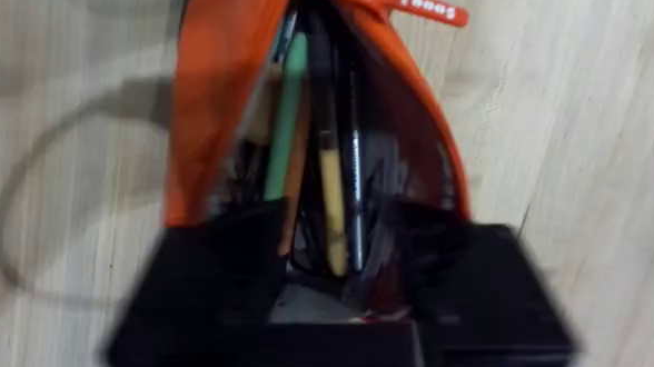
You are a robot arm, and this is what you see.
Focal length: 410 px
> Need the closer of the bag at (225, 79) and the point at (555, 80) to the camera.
bag at (225, 79)
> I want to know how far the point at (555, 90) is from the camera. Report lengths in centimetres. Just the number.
27.8
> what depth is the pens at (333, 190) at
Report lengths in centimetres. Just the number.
21.7
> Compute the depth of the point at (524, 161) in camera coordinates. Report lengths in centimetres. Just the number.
28.8
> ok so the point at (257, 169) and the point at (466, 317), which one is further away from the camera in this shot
point at (257, 169)
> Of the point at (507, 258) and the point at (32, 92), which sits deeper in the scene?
point at (32, 92)
